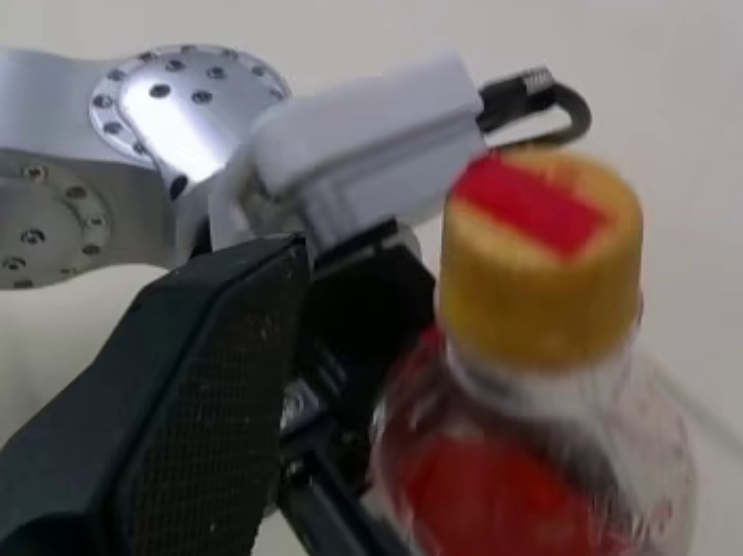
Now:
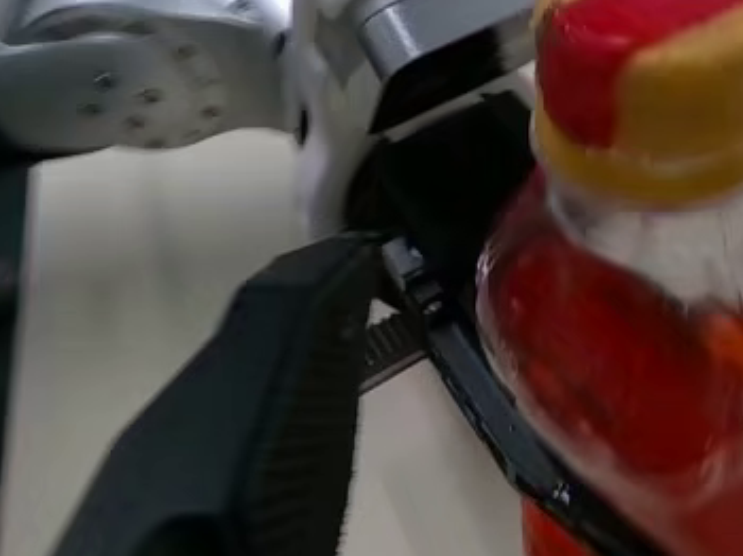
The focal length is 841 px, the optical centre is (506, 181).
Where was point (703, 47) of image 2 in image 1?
moved
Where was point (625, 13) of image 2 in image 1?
moved
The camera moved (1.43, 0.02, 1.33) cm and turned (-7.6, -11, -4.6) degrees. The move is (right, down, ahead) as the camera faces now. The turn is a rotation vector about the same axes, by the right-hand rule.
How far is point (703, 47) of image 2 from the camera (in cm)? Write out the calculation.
Match in image 1: it moved, so can't triangulate
Estimated depth ~ 8.4 cm
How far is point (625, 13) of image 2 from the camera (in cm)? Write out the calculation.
Match in image 1: it moved, so can't triangulate
Estimated depth ~ 8.8 cm
